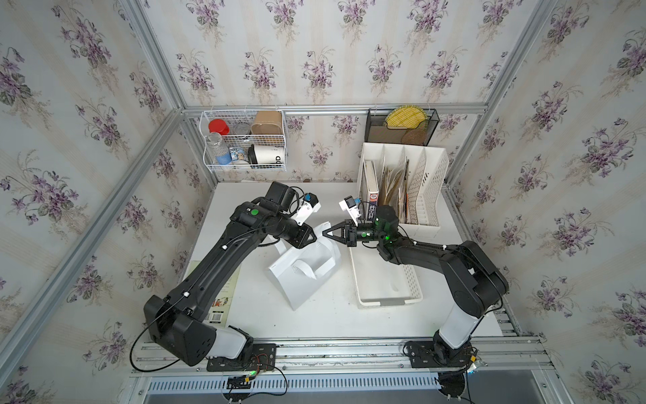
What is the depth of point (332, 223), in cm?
77.3
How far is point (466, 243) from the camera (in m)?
0.533
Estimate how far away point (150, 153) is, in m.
0.761
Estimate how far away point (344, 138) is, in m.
1.102
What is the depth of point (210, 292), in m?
0.496
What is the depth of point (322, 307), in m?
0.849
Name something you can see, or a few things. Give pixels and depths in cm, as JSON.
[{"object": "clear plastic water bottle", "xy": [219, 152], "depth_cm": 92.7}, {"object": "purple white spine book", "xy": [370, 174], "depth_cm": 90.8}, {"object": "red lidded jar", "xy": [215, 126], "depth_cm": 92.8}, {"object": "brown cardboard box", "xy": [267, 122], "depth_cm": 88.9}, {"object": "white black paper cup", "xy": [264, 154], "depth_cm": 94.1}]
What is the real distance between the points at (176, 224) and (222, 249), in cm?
62.9
